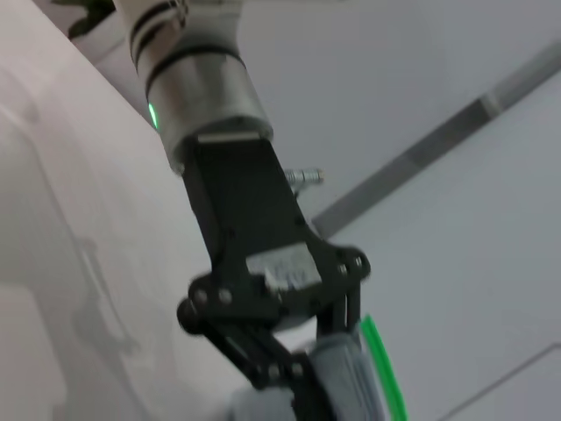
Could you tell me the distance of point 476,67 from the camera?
92.3 cm

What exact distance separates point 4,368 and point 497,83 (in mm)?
896

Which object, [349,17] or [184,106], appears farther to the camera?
[349,17]

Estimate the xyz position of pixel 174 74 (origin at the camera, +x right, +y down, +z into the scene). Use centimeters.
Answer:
(-7.0, -8.5, 33.3)

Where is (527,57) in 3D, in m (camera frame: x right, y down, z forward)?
(0.416, -0.267, 0.926)

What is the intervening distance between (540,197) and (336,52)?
16.09 inches

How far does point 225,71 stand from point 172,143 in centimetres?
5.7

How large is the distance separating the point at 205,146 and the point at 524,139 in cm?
75.2

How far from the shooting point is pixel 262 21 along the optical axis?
0.821 metres

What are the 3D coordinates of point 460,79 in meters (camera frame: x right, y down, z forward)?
(0.302, -0.230, 0.929)

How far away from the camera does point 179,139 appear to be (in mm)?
331

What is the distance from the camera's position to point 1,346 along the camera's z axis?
0.281 metres

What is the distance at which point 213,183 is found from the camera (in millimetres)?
317

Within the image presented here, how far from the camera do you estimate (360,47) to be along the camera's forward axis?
2.848ft

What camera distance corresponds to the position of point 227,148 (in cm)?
33.6

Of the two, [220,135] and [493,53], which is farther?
[493,53]

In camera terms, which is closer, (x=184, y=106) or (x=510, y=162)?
(x=184, y=106)

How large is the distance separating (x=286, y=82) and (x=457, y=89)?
1.001 ft

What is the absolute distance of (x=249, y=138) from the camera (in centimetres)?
34.6

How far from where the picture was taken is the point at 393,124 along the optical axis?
0.949m
